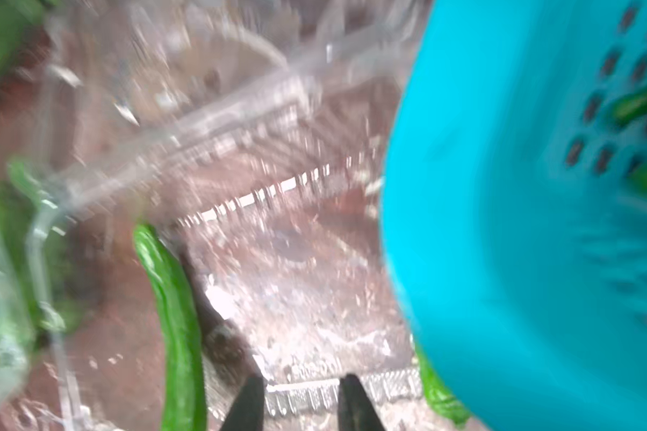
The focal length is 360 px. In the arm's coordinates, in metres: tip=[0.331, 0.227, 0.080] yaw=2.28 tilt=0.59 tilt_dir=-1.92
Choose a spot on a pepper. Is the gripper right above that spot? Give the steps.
Pepper: at (184, 421)
Where the gripper would land: (348, 315)
Gap right in the picture: about -0.067 m
Gap up in the picture: about -0.043 m
Picture right, in the arm's axes = (cos(yaw), sin(yaw)) = (cos(2.28), sin(2.28)) = (-0.651, 0.759)
Picture up, in the arm's axes = (-sin(yaw), cos(yaw)) = (-0.759, -0.651)
Move = gap right * picture right + gap up * picture up = -0.067 * (-0.651, 0.759) + (-0.043) * (-0.759, -0.651) = (0.076, -0.023) m
New position = tip + move = (0.331, 0.227) + (0.076, -0.023) = (0.407, 0.204) m
Length of the move = sqrt(0.076^2 + (-0.023)^2) = 0.079 m
Lined up (within 0.02 m)? 0.079 >= 0.02, so no
